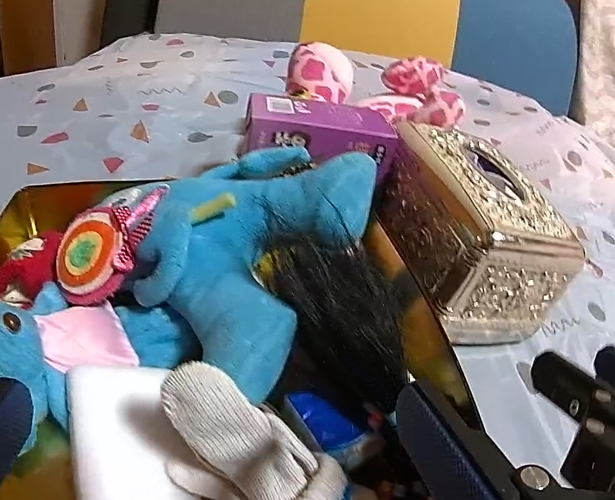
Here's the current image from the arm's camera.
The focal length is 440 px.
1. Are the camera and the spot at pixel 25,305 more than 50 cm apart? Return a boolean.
false
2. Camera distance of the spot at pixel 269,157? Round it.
Seen from the camera, the spot at pixel 269,157 lies at a depth of 26 cm.
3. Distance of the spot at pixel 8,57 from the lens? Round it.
The depth of the spot at pixel 8,57 is 99 cm.
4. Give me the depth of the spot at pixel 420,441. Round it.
By my estimate, the spot at pixel 420,441 is 10 cm from the camera.
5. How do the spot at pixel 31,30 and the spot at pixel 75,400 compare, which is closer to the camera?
In the comparison between the spot at pixel 31,30 and the spot at pixel 75,400, the closer to the camera is the spot at pixel 75,400.
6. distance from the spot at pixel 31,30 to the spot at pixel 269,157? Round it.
In the real scene, the spot at pixel 31,30 and the spot at pixel 269,157 are separated by 134 cm, point to point.
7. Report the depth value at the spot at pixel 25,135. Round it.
The distance from the camera to the spot at pixel 25,135 is 45 cm.
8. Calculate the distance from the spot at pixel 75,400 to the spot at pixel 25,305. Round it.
A string stretched from the spot at pixel 75,400 to the spot at pixel 25,305 would measure 10 cm.
